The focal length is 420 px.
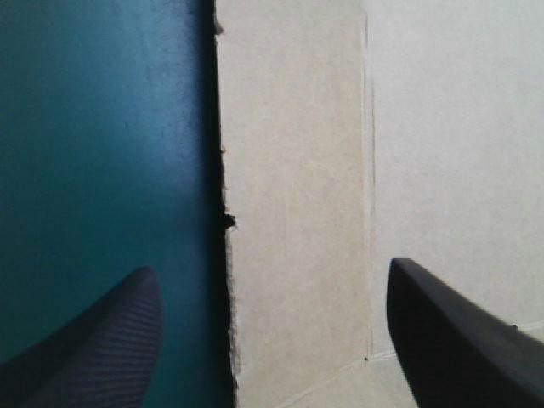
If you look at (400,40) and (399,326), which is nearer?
(399,326)

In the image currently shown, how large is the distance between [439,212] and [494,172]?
48 mm

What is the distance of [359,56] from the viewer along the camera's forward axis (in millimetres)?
248

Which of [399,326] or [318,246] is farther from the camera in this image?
[318,246]

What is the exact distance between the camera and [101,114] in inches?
8.27

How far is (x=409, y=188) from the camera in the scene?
26.2 cm

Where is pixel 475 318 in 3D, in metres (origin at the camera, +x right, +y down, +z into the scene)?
(0.041, 0.027, 0.084)

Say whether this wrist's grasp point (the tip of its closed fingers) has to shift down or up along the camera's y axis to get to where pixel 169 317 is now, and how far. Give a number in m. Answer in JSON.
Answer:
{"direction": "down", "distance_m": 0.040}

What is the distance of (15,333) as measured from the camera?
203mm

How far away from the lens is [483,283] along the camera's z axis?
0.282m

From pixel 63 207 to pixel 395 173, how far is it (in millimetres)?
186

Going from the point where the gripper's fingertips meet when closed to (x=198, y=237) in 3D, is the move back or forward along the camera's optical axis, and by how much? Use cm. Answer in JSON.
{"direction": "forward", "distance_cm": 10.6}

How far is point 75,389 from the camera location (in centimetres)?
7.1

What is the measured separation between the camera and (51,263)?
20.6cm

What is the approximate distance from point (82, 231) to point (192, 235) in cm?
5.4

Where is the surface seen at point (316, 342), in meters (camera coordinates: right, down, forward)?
(0.027, 0.090, 0.237)

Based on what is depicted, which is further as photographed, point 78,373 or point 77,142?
point 77,142

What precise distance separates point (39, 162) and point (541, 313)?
0.332 metres

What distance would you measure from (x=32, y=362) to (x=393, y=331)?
3.38 inches

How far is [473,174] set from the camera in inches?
10.82

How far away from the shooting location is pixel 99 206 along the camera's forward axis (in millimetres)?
211

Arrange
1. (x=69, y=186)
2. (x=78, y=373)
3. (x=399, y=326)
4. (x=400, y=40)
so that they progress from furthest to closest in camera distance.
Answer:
(x=400, y=40) > (x=69, y=186) > (x=399, y=326) > (x=78, y=373)

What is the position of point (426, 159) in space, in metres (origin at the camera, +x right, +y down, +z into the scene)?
(0.099, -0.015, 0.264)

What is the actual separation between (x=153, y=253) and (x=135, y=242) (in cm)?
1.1

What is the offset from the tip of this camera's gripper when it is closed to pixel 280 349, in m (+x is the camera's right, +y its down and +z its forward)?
(0.005, 0.056, 0.101)

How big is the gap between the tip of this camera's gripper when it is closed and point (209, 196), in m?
0.114

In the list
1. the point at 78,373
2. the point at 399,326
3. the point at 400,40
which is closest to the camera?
the point at 78,373
